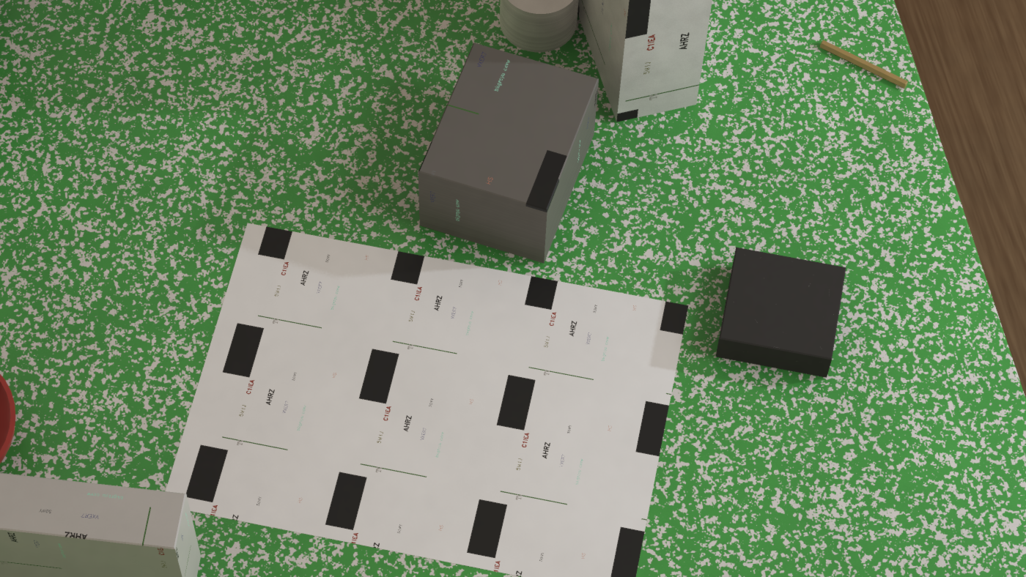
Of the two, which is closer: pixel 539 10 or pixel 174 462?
pixel 174 462

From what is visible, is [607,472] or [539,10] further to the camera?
[539,10]

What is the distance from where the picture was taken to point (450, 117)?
5.084ft

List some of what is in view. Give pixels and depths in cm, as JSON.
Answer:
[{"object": "box", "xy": [507, 152], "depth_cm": 153.7}]

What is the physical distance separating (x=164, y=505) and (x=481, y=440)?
22.4 centimetres

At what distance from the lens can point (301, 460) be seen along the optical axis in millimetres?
1500

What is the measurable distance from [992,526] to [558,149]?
36.4 centimetres

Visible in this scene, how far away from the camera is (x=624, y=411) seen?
1522 millimetres

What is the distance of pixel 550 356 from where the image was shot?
1.541 metres

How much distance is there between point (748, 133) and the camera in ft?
5.346

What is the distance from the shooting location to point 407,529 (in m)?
1.479

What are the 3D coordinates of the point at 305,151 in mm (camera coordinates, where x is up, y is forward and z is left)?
(92, 1615, 140)

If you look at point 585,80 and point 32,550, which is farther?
point 585,80

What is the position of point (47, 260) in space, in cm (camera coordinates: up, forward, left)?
(1.9, 156.9, 30.6)

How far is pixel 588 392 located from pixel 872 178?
0.255 meters

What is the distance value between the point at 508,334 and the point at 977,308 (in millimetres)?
308

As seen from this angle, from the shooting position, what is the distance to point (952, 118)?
2557 millimetres

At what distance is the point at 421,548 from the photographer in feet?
4.830
